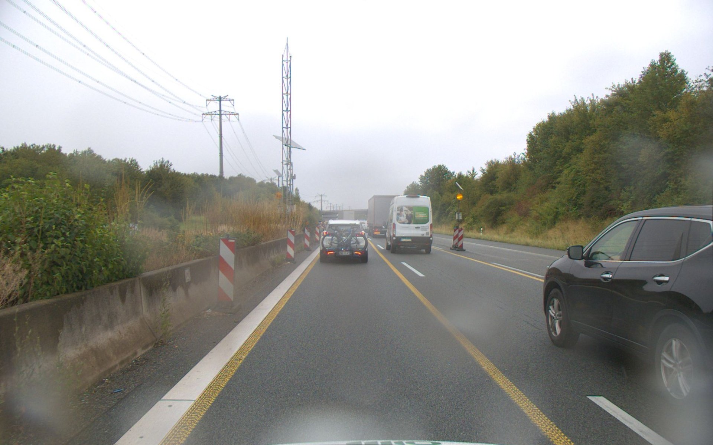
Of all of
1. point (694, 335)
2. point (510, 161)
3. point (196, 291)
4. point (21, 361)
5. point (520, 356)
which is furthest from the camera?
point (510, 161)

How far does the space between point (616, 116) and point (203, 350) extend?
143ft

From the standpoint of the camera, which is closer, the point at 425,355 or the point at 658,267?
the point at 658,267

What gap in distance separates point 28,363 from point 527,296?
9.92m

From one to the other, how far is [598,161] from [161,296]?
140ft

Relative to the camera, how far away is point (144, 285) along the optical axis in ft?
24.0

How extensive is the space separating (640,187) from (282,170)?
907 inches

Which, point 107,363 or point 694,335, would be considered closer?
point 694,335

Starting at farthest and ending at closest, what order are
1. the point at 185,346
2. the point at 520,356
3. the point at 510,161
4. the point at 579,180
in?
the point at 510,161 > the point at 579,180 > the point at 185,346 > the point at 520,356

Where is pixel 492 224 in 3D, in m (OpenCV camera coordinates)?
(14.96, 0.62, 68.98)

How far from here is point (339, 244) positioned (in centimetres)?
2148

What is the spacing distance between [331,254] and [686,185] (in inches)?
816

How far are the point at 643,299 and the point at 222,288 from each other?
6737 mm

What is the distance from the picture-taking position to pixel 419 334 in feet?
27.2

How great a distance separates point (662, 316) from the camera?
5.33 m

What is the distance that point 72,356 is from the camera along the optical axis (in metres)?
5.15

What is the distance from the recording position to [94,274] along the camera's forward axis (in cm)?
597

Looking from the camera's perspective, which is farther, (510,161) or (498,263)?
(510,161)

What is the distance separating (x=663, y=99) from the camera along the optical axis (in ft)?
130

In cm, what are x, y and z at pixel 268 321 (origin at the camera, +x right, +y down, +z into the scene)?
(-143, 149, 913)

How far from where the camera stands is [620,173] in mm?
44272

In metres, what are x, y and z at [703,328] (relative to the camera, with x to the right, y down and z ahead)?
(2.79, 0.85, 4.91)

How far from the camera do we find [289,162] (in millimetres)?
41641
